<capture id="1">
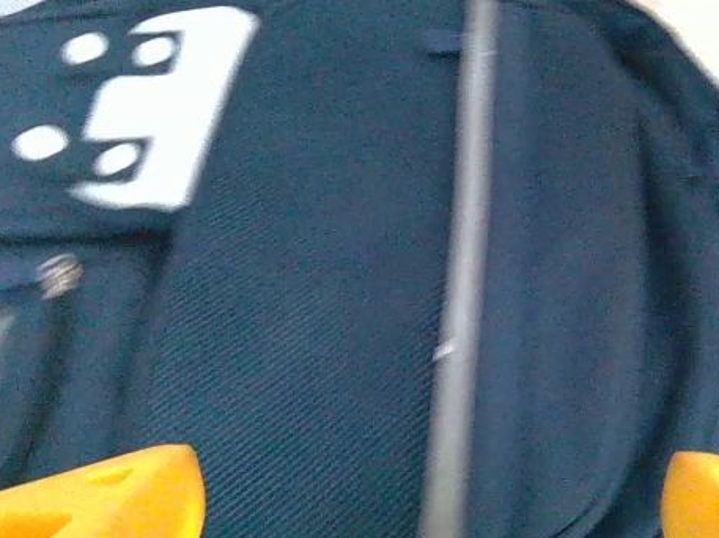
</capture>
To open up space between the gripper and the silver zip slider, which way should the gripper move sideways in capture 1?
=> right
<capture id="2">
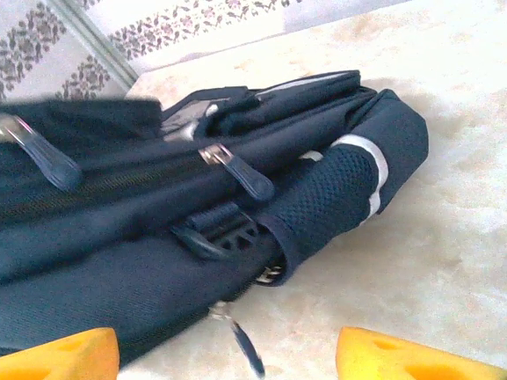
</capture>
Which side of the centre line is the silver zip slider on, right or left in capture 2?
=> left
